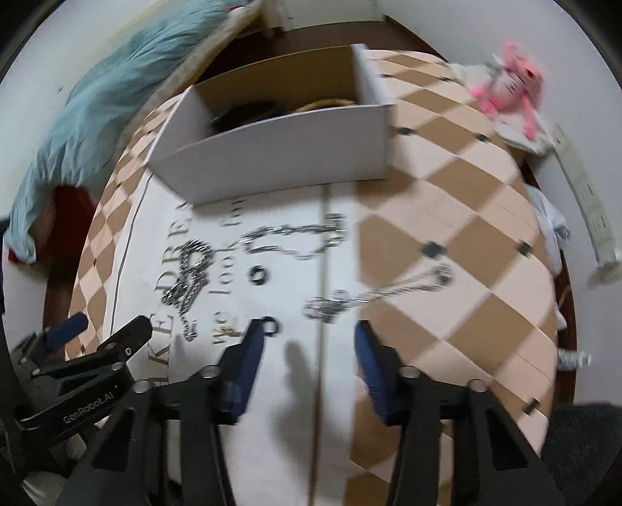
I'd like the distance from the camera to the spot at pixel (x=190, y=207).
20.8 cm.
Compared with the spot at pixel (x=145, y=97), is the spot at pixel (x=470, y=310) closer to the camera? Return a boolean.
True
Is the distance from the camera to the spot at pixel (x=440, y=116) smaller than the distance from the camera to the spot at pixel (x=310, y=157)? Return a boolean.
False
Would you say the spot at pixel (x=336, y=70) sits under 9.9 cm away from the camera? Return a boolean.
False
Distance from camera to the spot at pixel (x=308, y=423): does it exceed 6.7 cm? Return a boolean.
True
